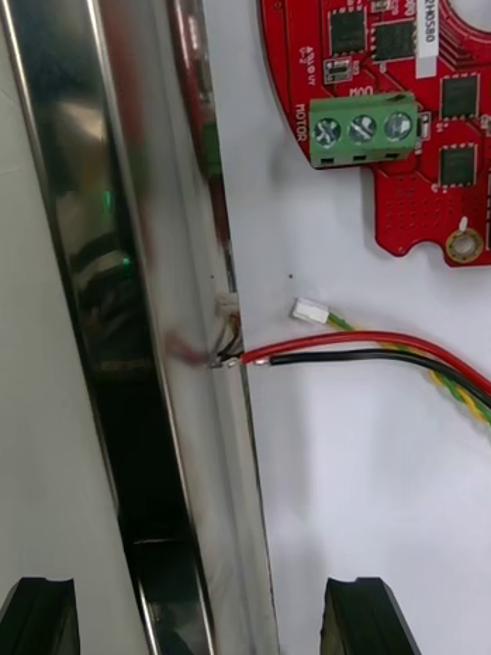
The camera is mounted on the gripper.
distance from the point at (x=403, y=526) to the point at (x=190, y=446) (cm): 6.5
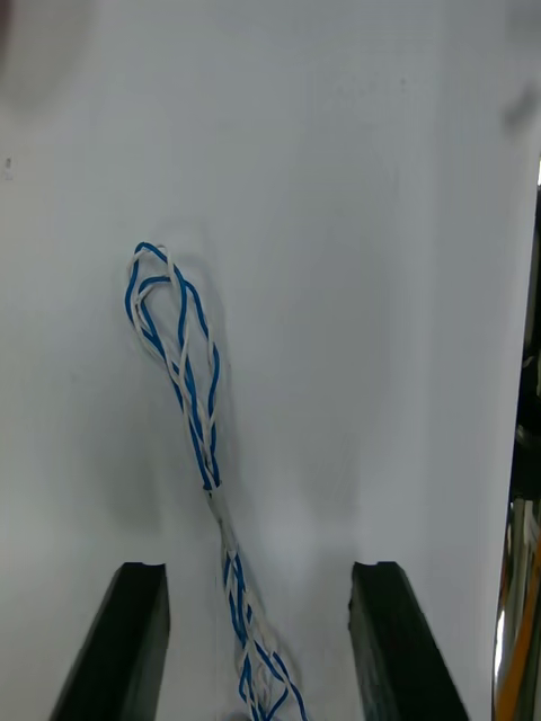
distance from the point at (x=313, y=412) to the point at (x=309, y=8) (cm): 9.1
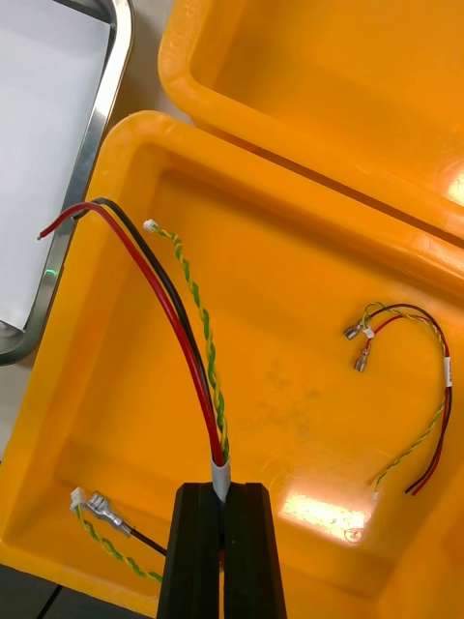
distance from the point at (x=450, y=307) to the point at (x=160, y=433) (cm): 23.7
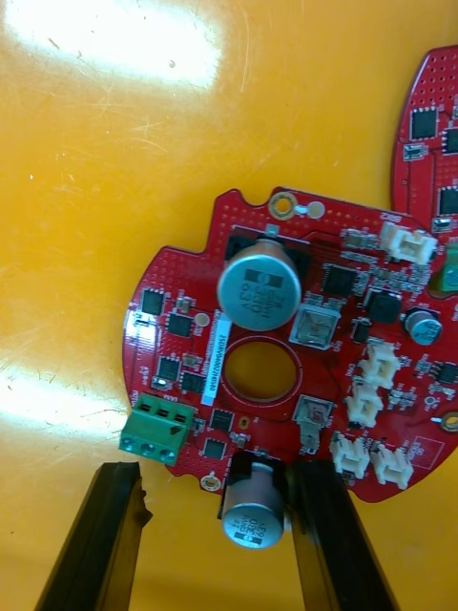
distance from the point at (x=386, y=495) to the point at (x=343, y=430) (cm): 2.8
